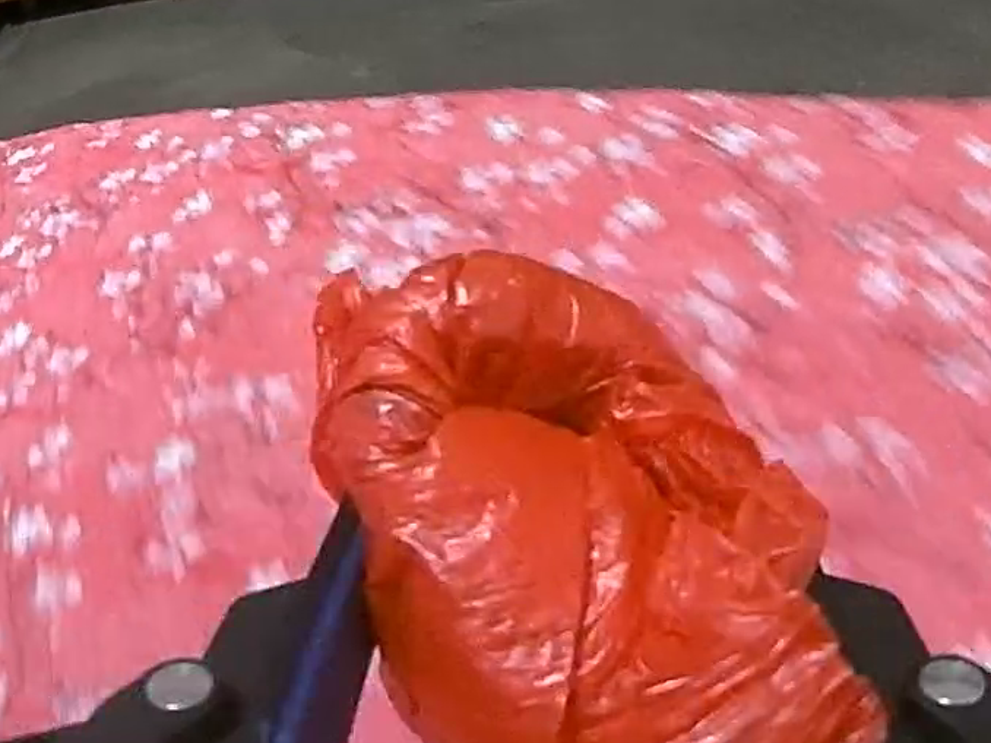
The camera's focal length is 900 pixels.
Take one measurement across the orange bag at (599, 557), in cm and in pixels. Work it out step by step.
True size ~ 5.0 cm
Opposite edges: (375, 632), (803, 489)
Size in the image = sqrt((803 - 375)**2 + (632 - 489)**2) = 451 px
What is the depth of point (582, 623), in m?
0.081
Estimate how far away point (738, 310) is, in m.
0.193
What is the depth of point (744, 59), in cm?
116.1
